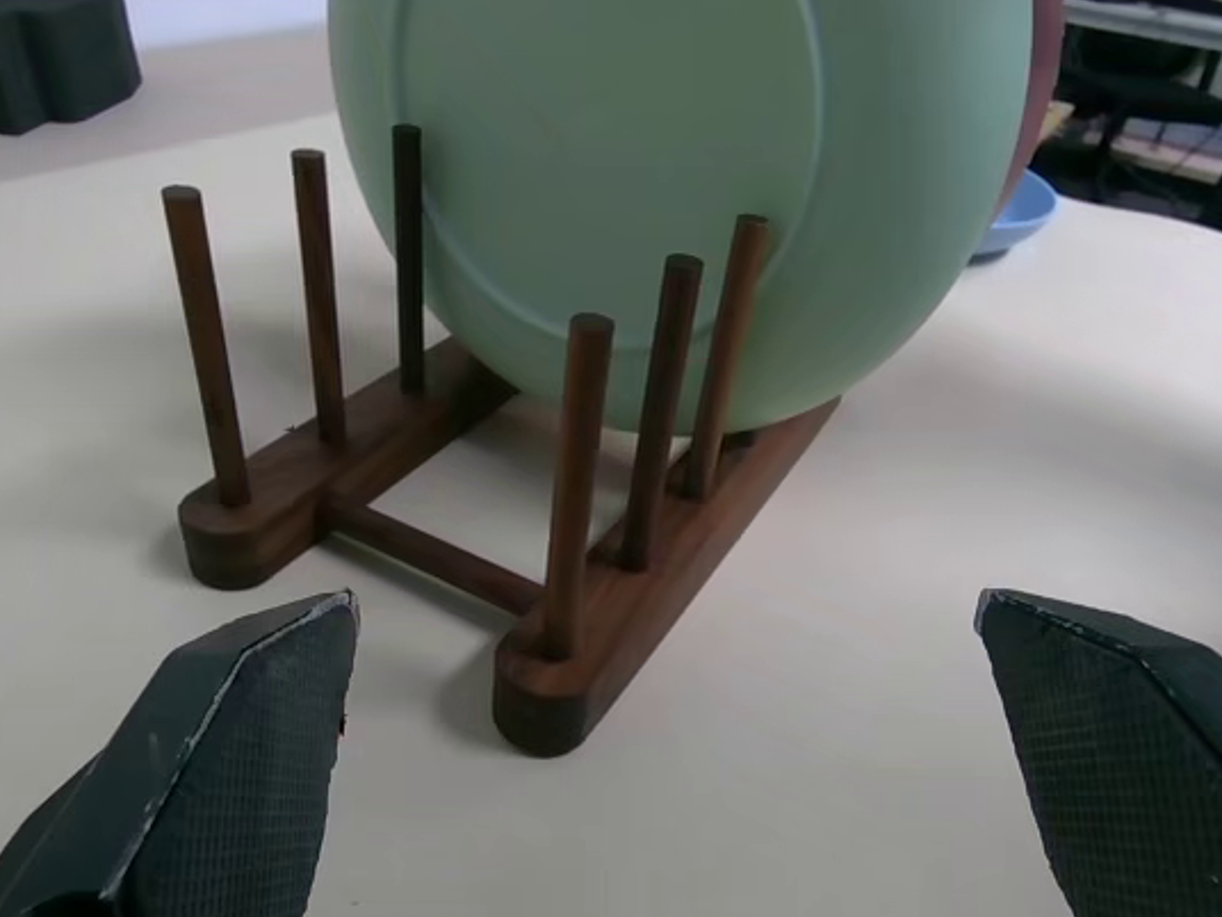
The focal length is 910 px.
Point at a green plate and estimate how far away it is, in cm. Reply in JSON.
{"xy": [603, 128], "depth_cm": 21.7}
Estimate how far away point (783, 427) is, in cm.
29.3
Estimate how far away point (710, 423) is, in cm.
23.6
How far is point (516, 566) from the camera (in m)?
0.249
